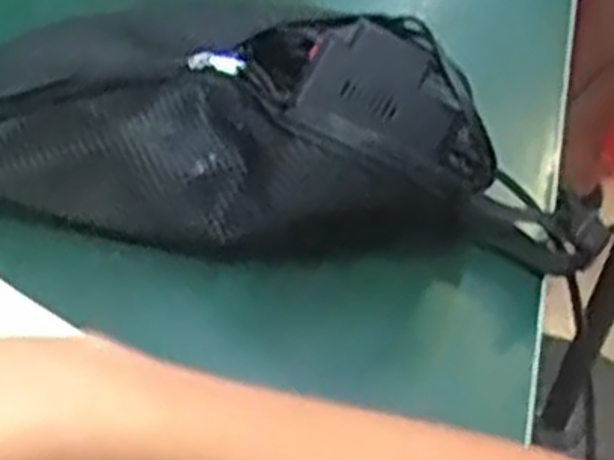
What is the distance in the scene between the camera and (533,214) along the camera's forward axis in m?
0.57

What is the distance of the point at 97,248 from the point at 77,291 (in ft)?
0.08

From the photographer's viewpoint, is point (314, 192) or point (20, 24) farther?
point (20, 24)

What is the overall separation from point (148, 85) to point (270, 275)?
0.363 ft

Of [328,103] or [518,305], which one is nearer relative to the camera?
[328,103]

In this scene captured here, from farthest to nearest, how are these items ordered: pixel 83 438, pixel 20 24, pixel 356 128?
pixel 20 24, pixel 356 128, pixel 83 438

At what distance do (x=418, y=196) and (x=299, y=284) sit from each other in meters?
0.08

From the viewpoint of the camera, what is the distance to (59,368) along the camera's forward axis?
32.0 centimetres

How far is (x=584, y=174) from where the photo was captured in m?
1.97

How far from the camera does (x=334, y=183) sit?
504mm

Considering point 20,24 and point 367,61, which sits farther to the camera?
point 20,24

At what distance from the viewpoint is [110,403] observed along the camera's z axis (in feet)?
1.03

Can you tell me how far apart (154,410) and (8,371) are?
0.04 m

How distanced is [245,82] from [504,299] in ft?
0.56

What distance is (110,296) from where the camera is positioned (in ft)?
1.74

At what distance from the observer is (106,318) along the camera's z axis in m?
0.54

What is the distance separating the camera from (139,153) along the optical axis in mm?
512

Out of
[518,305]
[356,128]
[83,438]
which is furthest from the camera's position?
[518,305]

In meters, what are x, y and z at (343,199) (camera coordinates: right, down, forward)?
(0.017, -0.014, 0.511)

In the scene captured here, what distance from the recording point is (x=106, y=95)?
0.52m

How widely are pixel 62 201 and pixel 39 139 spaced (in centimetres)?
3.2

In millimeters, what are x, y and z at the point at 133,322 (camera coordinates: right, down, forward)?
(-85, 45, 537)

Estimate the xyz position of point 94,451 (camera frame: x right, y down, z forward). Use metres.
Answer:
(-0.060, 0.063, 0.309)
